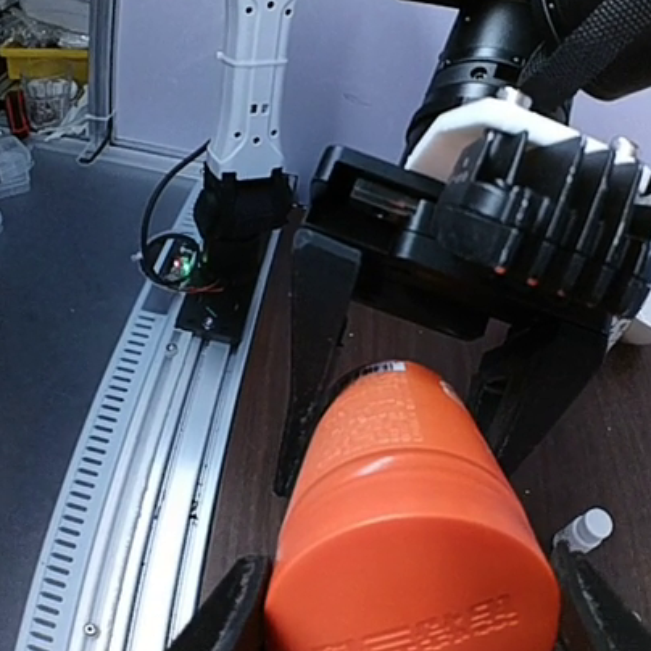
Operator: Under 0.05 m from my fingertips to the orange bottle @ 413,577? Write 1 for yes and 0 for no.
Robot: 1
